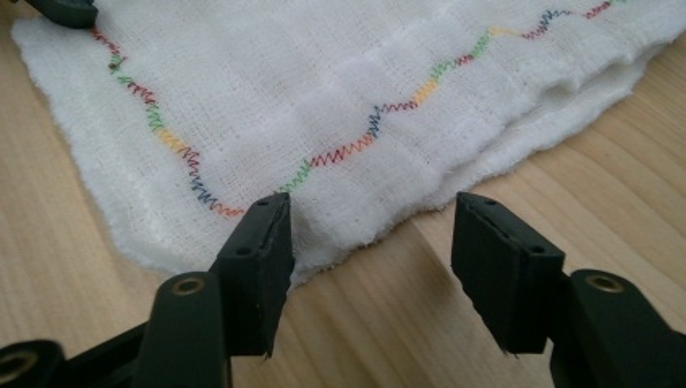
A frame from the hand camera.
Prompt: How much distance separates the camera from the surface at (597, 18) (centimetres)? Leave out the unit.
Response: 14.9

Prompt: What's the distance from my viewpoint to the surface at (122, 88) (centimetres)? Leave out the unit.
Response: 12.0

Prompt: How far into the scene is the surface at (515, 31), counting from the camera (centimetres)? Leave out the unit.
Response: 14.5

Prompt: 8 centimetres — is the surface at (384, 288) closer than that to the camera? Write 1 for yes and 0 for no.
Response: 0

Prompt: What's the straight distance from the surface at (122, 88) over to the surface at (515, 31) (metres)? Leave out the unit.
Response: 0.152

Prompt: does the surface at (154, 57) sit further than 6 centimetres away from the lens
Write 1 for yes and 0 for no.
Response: 1

